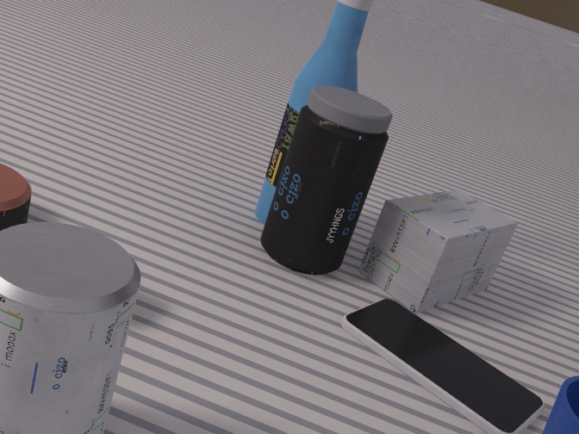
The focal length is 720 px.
- distance the jar at (325, 179) to the can at (44, 331): 31.8 cm.
- distance the phone at (445, 368) to the spot at pixel (421, 159): 54.3 cm.
- distance the spot at pixel (330, 109) to the spot at pixel (78, 405): 31.8 cm.
- distance the spot at pixel (298, 243) to the spot at pixel (388, 302): 9.0 cm.
- distance the spot at pixel (297, 432) to the spot at pixel (476, 277): 29.8 cm.
- depth of the can at (44, 331): 30.4 cm.
- camera depth of the spot at pixel (388, 302): 60.4 cm.
- closer to viewer the spot at pixel (421, 159) vs the spot at pixel (330, 109): The spot at pixel (330, 109).
